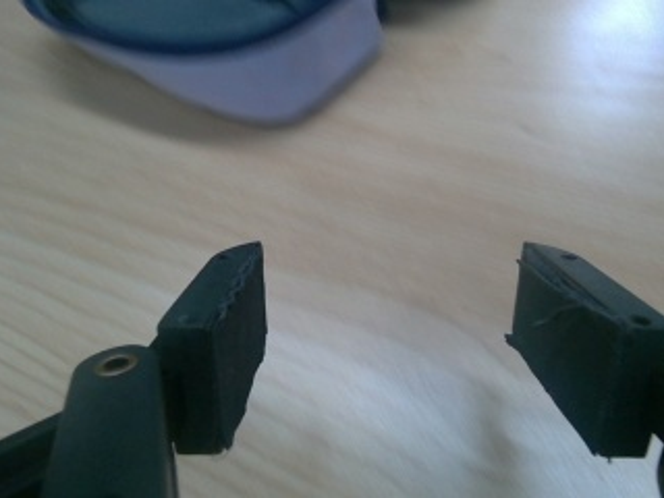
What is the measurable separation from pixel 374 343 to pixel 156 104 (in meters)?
0.177

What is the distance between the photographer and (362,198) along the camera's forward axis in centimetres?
18.0

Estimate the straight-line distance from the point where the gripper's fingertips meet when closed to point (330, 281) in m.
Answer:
0.050

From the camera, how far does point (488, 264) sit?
15.4cm

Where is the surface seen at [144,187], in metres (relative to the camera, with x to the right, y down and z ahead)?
(-0.082, -0.027, 0.202)

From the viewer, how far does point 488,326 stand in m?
0.141

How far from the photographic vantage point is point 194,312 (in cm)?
7.3

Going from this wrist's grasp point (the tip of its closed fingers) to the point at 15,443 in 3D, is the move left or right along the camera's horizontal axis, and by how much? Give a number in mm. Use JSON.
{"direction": "left", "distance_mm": 56}

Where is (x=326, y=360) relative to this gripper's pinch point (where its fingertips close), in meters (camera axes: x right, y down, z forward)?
(-0.015, 0.029, 0.031)

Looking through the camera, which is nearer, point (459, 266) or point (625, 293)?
point (625, 293)

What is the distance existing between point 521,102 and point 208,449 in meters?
0.192

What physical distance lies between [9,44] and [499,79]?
312 mm

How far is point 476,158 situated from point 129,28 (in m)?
0.171

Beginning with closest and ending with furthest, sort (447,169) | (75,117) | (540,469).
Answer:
1. (540,469)
2. (447,169)
3. (75,117)

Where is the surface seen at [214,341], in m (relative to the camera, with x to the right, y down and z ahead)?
(-0.018, 0.014, 0.070)

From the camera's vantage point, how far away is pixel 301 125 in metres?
0.211

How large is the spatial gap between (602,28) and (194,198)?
0.722 ft

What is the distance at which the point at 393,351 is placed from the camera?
0.462 feet

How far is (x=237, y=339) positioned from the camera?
8.1cm

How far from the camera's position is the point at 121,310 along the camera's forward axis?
0.165m

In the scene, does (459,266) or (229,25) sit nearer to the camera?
(459,266)

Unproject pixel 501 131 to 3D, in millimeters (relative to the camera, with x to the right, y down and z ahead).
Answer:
(73, -50, 191)

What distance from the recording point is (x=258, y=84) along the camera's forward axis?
0.191 meters

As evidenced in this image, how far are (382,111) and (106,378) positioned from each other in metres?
0.177

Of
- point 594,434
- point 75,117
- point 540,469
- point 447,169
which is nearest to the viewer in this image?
point 594,434

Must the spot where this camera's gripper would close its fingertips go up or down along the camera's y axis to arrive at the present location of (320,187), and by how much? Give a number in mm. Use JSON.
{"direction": "up", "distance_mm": 32}

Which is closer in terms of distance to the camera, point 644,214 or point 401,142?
point 644,214
